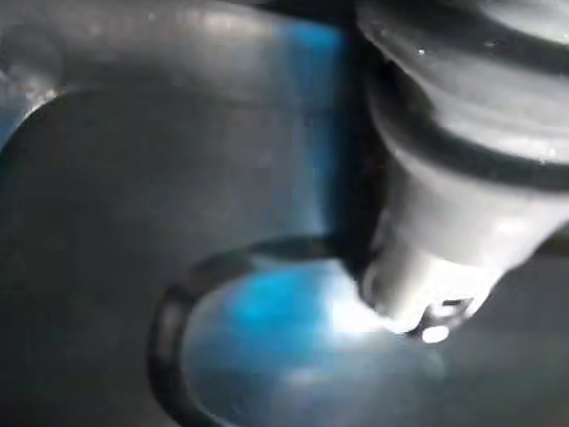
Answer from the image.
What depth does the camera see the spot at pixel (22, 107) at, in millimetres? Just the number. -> 102
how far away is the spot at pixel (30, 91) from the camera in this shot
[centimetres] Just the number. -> 10.1
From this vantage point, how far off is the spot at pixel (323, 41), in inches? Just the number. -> 3.7
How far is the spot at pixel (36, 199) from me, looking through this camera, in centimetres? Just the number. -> 10.8
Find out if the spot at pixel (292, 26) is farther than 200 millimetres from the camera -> no
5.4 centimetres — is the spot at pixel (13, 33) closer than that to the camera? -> no
